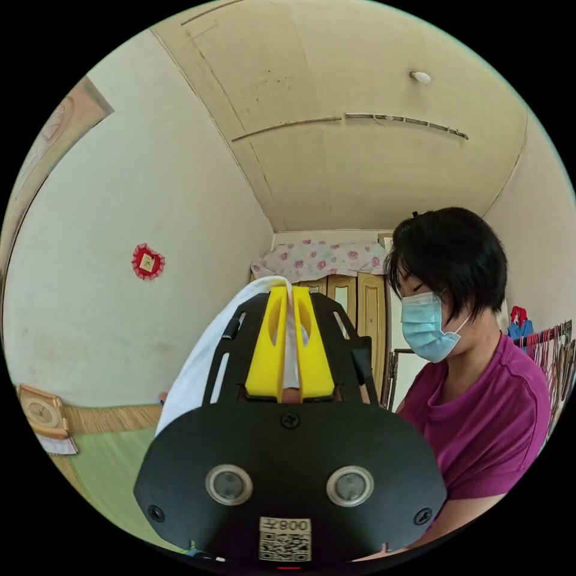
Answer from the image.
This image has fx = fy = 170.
Does the gap between the lens and point (x=257, y=153) exceed 3.1 m? (yes/no)
no
Is point (x=157, y=187) more in the foreground than point (x=194, y=259)? (yes/no)
yes
Which is the closer of the two, point (x=209, y=169) or point (x=164, y=186)?
point (x=164, y=186)
How far is point (x=167, y=302) from where the picture was taken? A rough figure will do.
~1.3 m
Along the viewing direction, how far away is point (x=161, y=366)? A rough figure will do.
~1.2 m
